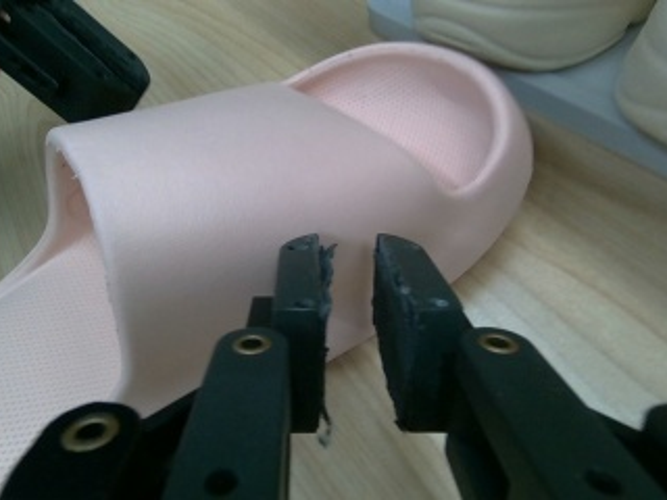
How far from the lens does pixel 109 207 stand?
3.56 inches

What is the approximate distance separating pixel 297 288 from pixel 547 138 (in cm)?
14.0

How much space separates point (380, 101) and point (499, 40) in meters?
0.048

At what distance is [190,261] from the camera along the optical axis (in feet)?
0.314

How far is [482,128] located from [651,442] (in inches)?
4.04

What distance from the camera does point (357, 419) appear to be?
0.138m

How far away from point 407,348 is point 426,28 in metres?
0.153

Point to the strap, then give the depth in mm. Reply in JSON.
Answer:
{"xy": [215, 198], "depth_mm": 98}

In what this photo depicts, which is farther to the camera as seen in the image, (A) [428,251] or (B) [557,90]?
(B) [557,90]

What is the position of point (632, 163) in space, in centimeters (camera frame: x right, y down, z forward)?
(10.4, -3.0, 16.3)

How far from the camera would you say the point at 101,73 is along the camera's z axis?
0.484 feet

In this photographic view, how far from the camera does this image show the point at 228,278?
3.43 inches

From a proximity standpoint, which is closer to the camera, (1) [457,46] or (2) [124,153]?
(2) [124,153]

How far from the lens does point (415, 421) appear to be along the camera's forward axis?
8.0cm

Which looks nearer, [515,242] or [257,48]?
[515,242]

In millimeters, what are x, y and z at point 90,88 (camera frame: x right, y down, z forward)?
(-80, -53, 144)

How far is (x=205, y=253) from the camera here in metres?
0.097

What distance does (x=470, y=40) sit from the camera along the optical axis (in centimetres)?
17.0
